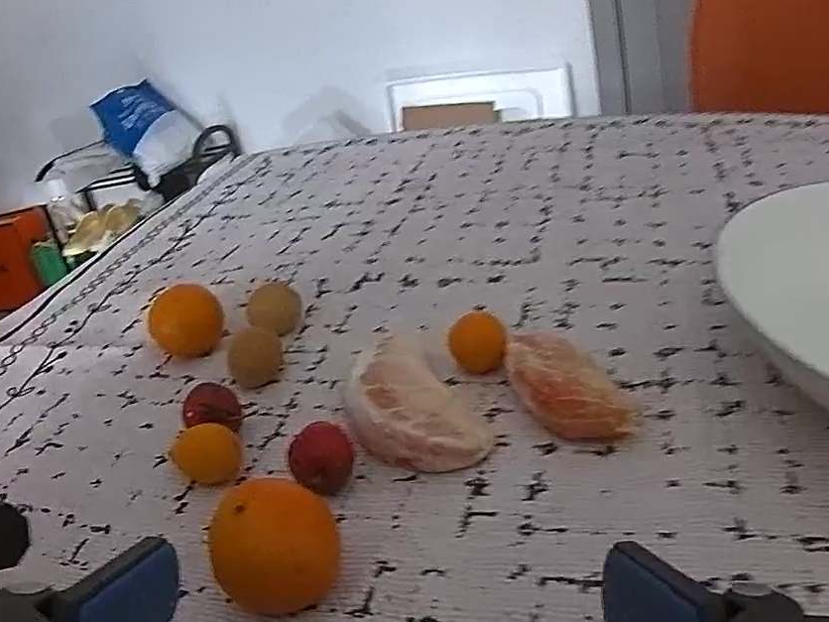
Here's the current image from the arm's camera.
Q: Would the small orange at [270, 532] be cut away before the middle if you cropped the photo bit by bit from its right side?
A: No
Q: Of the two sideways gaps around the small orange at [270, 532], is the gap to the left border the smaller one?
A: Yes
